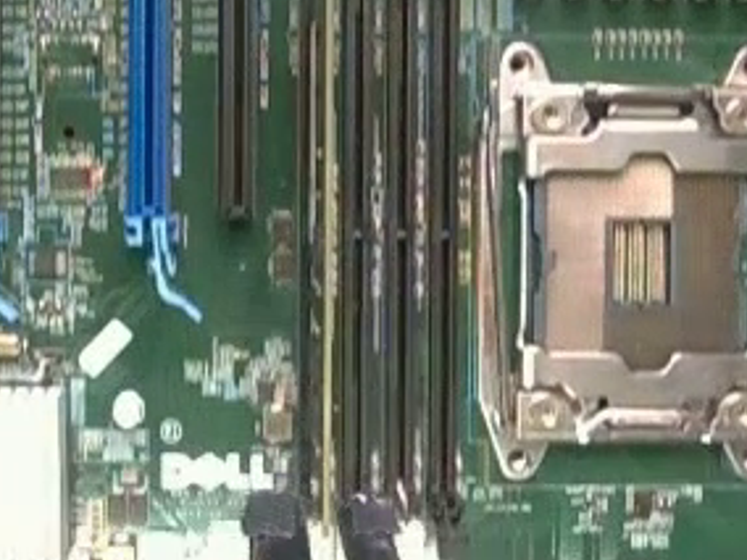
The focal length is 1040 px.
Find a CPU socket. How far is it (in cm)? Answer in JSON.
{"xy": [637, 287], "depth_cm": 24.5}
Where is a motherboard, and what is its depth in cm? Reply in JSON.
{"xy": [335, 30], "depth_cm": 24.1}
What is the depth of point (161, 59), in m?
0.24
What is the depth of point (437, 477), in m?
0.24
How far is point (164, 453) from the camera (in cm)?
24.6
